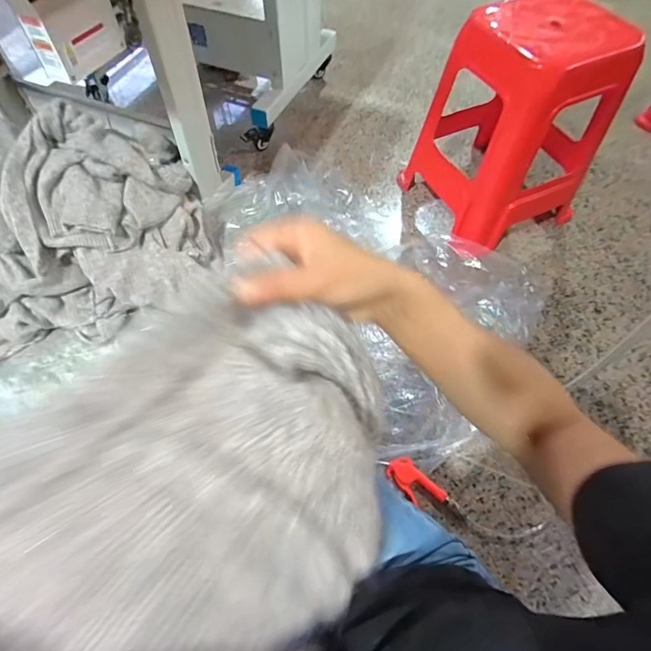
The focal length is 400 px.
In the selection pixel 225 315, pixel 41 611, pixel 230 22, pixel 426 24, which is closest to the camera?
pixel 41 611

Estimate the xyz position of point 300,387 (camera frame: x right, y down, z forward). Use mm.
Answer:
(-15, 36, 233)

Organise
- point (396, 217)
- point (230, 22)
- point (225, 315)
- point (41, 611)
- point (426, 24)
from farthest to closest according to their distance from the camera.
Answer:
point (426, 24), point (230, 22), point (396, 217), point (225, 315), point (41, 611)

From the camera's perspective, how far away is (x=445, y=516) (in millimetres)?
839

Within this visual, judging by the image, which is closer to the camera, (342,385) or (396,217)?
(342,385)

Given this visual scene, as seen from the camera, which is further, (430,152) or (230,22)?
(230,22)

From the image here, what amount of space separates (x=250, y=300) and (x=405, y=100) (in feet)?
4.849

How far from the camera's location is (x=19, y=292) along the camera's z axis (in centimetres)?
92.6

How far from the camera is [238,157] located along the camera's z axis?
1.315 meters

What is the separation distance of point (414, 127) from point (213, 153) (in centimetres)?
71.9

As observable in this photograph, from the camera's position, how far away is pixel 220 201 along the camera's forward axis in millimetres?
1229

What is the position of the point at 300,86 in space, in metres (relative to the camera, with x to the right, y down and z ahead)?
(-0.087, -0.836, 1.383)

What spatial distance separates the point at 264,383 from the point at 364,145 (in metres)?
1.316

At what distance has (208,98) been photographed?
1543mm

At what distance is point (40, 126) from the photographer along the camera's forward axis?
2.965 ft

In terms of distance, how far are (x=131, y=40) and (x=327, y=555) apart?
1114 millimetres

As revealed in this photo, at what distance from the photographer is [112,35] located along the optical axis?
789mm

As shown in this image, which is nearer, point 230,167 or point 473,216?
point 473,216

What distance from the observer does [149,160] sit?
100.3 cm

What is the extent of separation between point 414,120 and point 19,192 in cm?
121.9

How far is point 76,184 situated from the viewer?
922mm

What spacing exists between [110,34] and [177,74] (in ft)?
0.465

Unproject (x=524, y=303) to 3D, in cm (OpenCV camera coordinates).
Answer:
(50.5, -5.5, 103.6)
